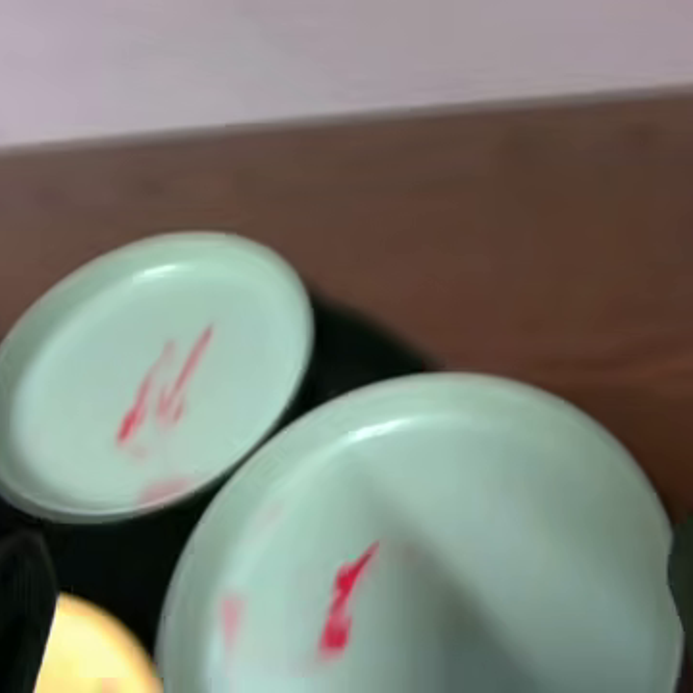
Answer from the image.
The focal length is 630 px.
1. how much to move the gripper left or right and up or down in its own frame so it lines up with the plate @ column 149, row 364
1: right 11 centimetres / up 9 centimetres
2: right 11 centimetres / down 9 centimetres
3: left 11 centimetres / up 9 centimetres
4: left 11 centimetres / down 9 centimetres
4
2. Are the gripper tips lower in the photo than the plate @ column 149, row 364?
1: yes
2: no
1
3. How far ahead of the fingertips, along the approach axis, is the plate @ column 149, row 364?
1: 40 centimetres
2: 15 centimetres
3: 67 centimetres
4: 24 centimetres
4
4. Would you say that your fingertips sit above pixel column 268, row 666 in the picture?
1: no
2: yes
2
